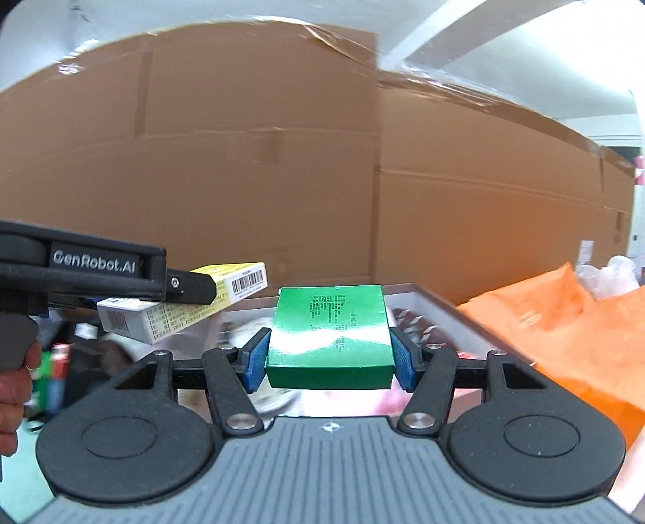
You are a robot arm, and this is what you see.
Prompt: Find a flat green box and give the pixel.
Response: (331, 331)

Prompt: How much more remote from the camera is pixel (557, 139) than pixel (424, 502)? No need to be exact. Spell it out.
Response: Four hundred fifty-one millimetres

